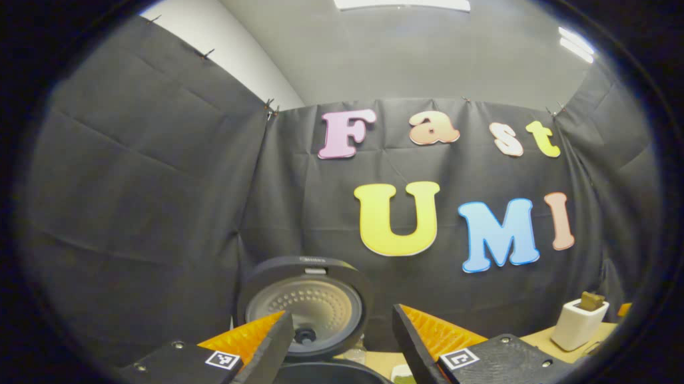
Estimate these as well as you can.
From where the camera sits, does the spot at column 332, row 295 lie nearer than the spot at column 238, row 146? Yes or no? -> yes
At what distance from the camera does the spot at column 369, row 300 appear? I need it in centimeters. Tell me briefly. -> 31.6 cm.
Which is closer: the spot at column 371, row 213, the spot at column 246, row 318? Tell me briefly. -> The spot at column 246, row 318 is closer to the camera.
